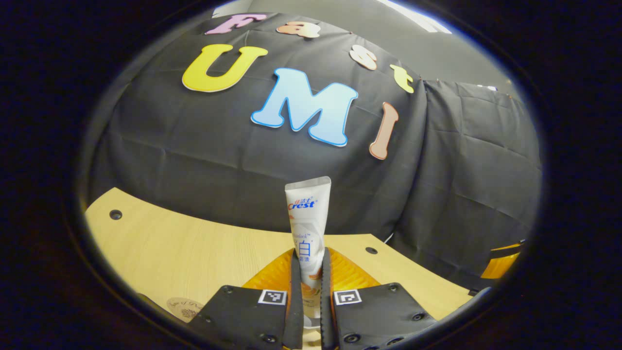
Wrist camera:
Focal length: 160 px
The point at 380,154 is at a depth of 29.8 inches.
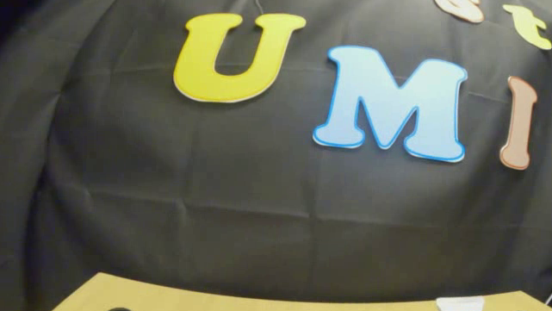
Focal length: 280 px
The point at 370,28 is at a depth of 29.4 inches.
